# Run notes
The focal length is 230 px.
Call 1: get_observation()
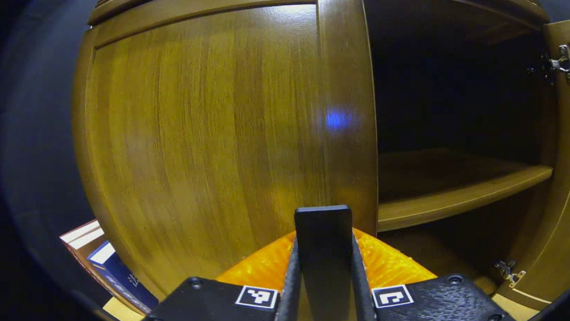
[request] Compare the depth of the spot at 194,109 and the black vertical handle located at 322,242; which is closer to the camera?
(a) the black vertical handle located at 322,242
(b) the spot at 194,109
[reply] a
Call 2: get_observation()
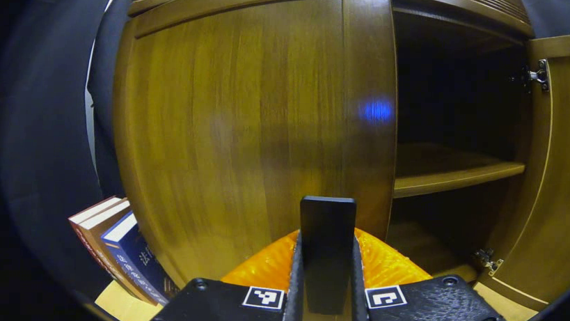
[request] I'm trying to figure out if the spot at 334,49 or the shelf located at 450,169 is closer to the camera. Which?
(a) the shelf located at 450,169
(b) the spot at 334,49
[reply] b
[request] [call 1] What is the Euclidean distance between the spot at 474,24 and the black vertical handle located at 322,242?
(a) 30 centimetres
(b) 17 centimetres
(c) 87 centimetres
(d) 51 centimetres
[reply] a
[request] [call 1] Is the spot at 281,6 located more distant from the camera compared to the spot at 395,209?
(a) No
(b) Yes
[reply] a
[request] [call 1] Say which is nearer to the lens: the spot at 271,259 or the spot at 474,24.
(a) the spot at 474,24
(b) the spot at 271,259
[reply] b
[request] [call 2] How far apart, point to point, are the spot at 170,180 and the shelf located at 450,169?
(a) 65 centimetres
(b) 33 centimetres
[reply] b
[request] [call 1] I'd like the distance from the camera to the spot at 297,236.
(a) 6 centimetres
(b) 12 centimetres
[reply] b
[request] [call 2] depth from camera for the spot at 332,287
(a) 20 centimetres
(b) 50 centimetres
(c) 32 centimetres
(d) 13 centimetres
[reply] d
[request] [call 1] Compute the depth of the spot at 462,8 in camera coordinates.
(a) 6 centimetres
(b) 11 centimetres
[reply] b
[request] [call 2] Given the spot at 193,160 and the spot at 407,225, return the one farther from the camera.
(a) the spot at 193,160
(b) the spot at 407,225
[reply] b
